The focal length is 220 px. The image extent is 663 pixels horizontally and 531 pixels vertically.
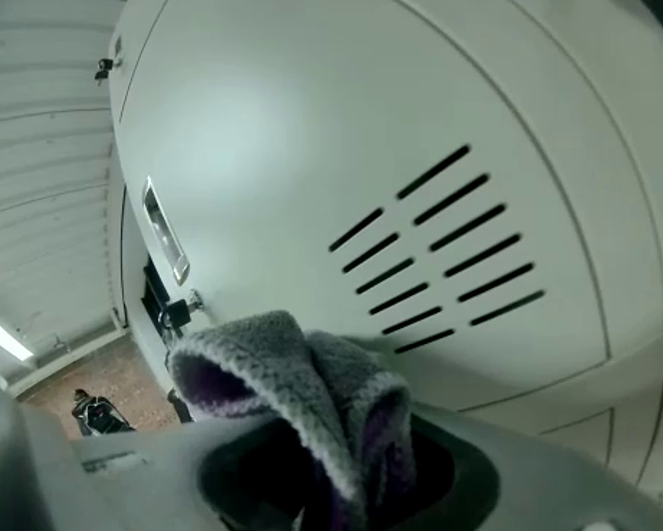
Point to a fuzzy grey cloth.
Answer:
[302,371]

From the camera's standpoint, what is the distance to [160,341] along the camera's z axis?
276.0 cm

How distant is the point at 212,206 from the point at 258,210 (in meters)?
0.044

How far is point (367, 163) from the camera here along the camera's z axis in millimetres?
72

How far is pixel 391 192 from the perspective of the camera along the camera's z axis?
0.232ft

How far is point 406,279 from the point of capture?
3.01 inches

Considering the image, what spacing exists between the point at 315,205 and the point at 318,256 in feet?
0.071

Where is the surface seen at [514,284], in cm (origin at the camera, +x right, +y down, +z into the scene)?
(5.9, 0.5, 5.7)

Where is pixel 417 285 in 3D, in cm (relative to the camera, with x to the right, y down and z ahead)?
(3.1, 0.7, 7.5)

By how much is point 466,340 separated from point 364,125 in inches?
3.38

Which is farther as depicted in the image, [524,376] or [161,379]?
[161,379]

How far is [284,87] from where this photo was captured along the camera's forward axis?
0.080 metres

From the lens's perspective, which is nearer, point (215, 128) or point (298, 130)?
point (298, 130)

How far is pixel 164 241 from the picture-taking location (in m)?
0.179

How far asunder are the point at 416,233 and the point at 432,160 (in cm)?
2.4

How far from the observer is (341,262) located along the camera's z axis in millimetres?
89

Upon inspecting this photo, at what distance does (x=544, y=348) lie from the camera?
5.4 centimetres

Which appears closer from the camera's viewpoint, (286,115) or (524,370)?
(524,370)
